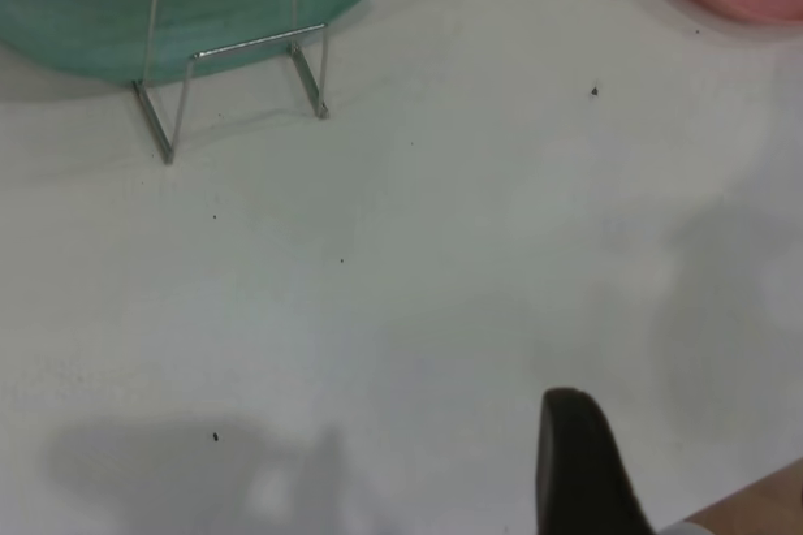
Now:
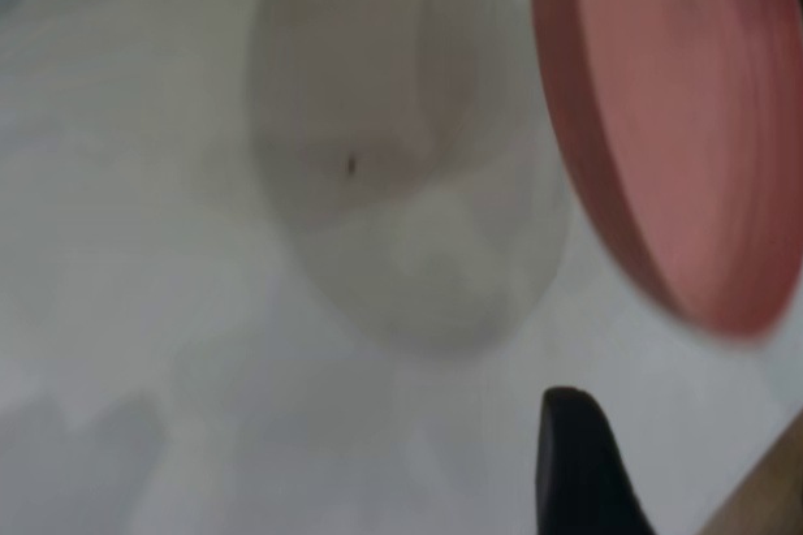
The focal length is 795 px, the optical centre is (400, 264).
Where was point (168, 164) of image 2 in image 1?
[427, 192]
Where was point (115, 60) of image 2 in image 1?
[399, 145]
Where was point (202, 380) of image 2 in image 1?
[452, 301]
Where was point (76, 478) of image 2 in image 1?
[393, 346]
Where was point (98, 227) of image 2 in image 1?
[396, 225]
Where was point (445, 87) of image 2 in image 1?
[588, 133]
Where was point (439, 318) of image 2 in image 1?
[594, 269]
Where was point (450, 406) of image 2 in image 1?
[608, 323]
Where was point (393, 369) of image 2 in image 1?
[565, 298]
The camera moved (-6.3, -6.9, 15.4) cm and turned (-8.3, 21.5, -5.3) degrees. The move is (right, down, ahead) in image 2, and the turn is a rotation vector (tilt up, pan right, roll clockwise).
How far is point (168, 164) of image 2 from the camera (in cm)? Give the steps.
In image 1: (427, 192)
Lens distortion: small
Corrected for the turn = (427, 192) rotated by (8.3, -21.5, 5.3) degrees = (127, 53)
Parallax in y = 53 − 164 = -111 px
Pixels from centre = 53 − 264 = -211 px
Depth = (focal length × move down − pixels from centre × move ahead) ÷ parallax = (795 × (-6.9) − (-211) × 15.4) ÷ (-111) = (-5485.5 − (-3249.4)) ÷ (-111) = -2236.1 ÷ (-111) = 20.1 cm
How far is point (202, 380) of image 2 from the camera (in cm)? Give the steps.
In image 1: (452, 301)
Lens distortion: small
Corrected for the turn = (452, 301) rotated by (8.3, -21.5, 5.3) degrees = (147, 174)
Parallax in y = 174 − 380 = -206 px
Pixels from centre = 174 − 264 = -90 px
Depth = (focal length × move down − pixels from centre × move ahead) ÷ parallax = (795 × (-6.9) − (-90) × 15.4) ÷ (-206) = (-5485.5 − (-1386)) ÷ (-206) = -4099.5 ÷ (-206) = 19.9 cm
